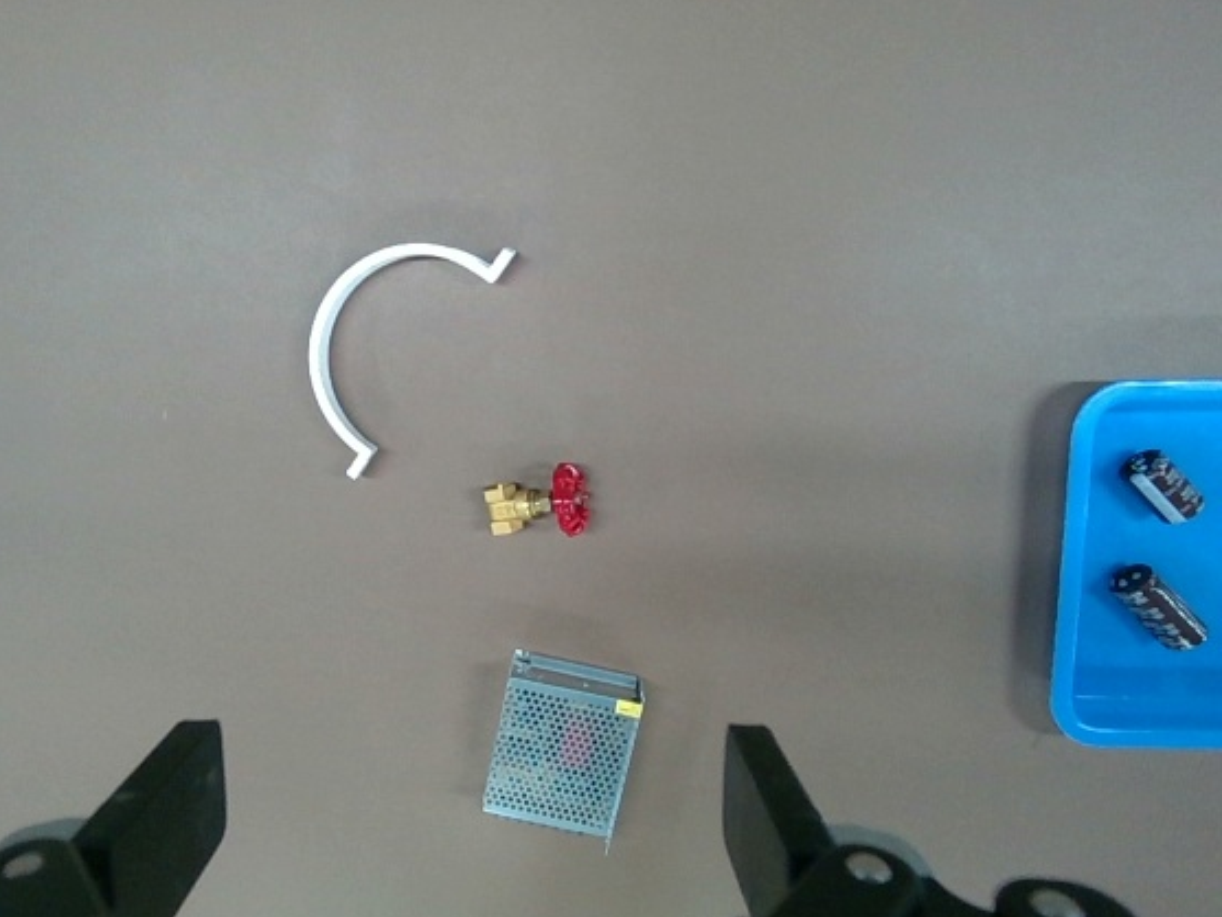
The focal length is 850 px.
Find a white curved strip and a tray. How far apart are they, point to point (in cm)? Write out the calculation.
White curved strip: pixel (400, 253), depth ≈ 60.5 cm
Tray: pixel (1126, 692), depth ≈ 62.7 cm
Offset across the image ≈ 62.5 cm
Depth offset = 62.7 - 60.5 = 2.2 cm
Total distance = √(offset across the image² + depth offset²) = √(62.5² + 2.2²) = 62.5 cm
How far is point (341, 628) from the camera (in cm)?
66.0
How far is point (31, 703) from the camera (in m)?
0.684
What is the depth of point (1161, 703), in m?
0.621
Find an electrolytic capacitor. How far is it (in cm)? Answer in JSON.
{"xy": [1137, 584], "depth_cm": 59.1}
